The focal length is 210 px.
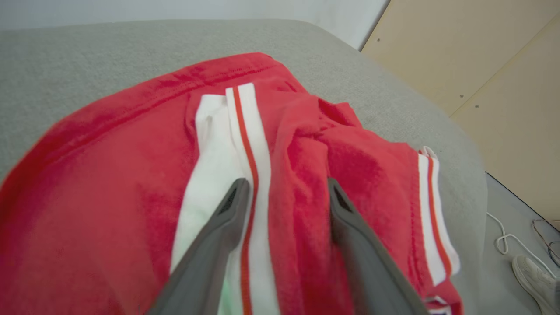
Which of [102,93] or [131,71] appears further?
[131,71]

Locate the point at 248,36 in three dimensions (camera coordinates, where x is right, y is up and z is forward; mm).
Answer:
(-49, 203, 327)

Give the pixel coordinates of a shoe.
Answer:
[536, 280]

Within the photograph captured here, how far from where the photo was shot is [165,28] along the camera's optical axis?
0.883ft

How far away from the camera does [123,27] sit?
0.238 meters

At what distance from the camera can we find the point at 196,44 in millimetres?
261

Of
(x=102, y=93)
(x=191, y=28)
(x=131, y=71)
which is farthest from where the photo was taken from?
(x=191, y=28)

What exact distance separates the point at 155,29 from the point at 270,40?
0.156 metres

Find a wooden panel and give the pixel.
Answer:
[481, 66]

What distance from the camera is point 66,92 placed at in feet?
0.468

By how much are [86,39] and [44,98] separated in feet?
0.357

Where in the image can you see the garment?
[110,183]

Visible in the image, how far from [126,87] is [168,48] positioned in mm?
97

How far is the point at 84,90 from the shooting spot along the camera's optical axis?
0.149 m

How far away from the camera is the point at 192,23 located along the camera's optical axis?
30.4cm

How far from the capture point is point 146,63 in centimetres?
19.8

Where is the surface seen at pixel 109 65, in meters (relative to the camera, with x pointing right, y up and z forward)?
(-0.149, 0.088, 0.179)

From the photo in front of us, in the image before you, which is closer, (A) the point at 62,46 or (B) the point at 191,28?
(A) the point at 62,46

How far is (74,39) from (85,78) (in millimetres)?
82

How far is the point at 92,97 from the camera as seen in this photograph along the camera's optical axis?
0.485 feet
